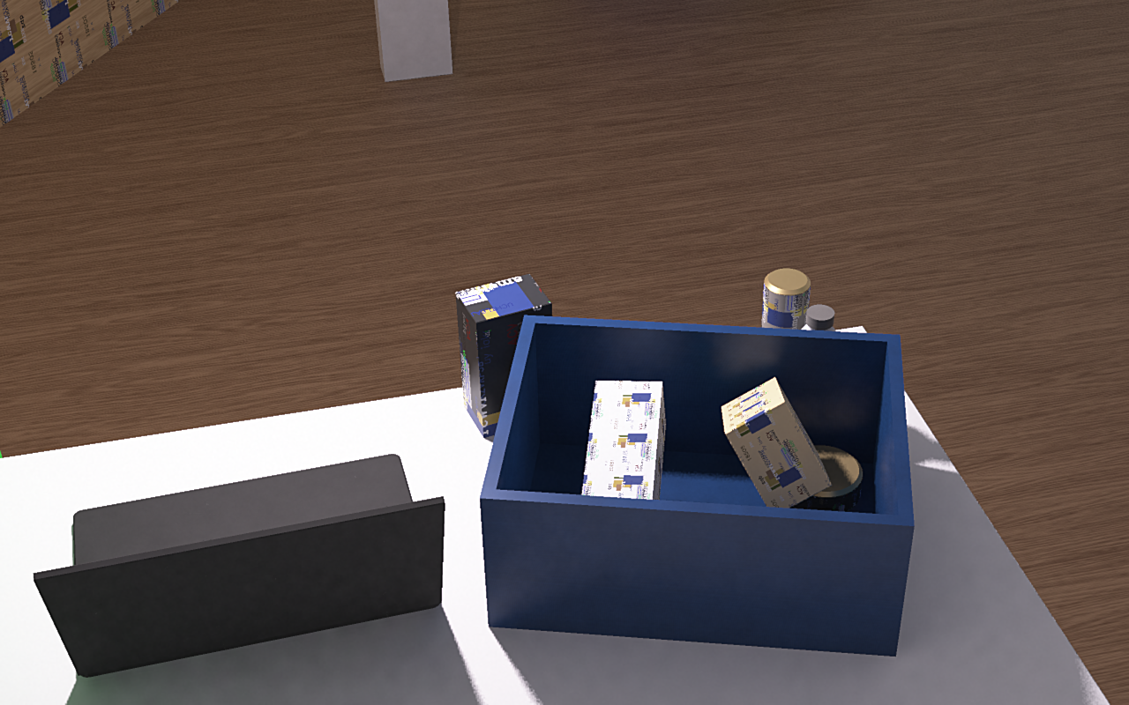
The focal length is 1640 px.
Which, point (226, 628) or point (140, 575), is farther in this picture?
point (226, 628)

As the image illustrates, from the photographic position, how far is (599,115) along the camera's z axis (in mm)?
4243

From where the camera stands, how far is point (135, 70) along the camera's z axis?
177.75 inches

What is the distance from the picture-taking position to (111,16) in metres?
4.596

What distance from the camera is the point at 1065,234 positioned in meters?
3.735

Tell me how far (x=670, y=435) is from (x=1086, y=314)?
1.933 metres

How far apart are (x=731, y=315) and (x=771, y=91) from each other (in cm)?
104.9

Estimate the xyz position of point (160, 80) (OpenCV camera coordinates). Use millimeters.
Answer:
(-1097, -740, 4460)

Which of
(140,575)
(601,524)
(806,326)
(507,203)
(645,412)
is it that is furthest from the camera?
(507,203)

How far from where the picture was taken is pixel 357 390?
3.319 meters

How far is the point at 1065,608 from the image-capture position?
2785 millimetres

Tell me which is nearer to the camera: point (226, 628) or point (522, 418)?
point (226, 628)

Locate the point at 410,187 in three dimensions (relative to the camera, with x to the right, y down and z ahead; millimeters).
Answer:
(-372, -400, 3970)

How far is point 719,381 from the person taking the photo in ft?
5.826

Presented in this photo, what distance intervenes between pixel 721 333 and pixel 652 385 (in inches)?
4.05

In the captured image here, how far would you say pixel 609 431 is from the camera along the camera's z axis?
5.430 ft

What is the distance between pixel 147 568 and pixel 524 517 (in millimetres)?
345
